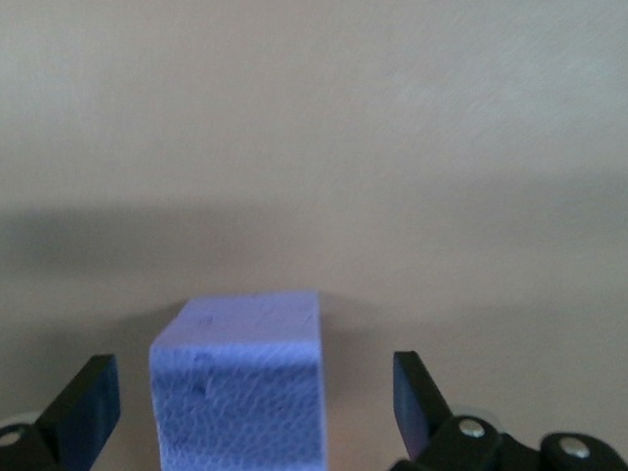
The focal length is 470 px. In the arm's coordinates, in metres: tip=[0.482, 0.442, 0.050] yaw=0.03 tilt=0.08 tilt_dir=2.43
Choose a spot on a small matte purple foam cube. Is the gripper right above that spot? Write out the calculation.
Small matte purple foam cube: at (240, 386)
Where the gripper would land: (257, 358)
Gap right in the picture: about -0.005 m
Gap up in the picture: about -0.007 m
Picture right, in the arm's axes = (cos(yaw), sin(yaw)) = (cos(0.03), sin(0.03)) = (1.000, 0.030)
Picture up, in the arm's axes = (-sin(yaw), cos(yaw)) = (-0.030, 1.000)
Move = gap right * picture right + gap up * picture up = -0.005 * (1.000, 0.030) + (-0.007) * (-0.030, 1.000) = (-0.005, -0.007) m
Target = tip + move = (0.482, 0.442) + (-0.005, -0.007) = (0.477, 0.435) m
Length of the move = sqrt((-0.005)^2 + (-0.007)^2) = 0.009 m
Lined up (within 0.02 m)? 0.009 < 0.02, so yes
